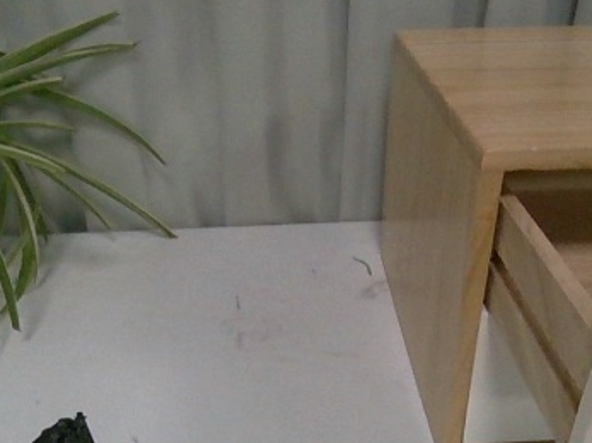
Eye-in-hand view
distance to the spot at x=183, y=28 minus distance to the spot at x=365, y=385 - 12 cm
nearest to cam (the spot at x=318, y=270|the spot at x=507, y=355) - the spot at x=507, y=355
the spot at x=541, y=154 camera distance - 32 cm
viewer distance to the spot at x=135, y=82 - 60 cm
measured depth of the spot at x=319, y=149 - 64 cm
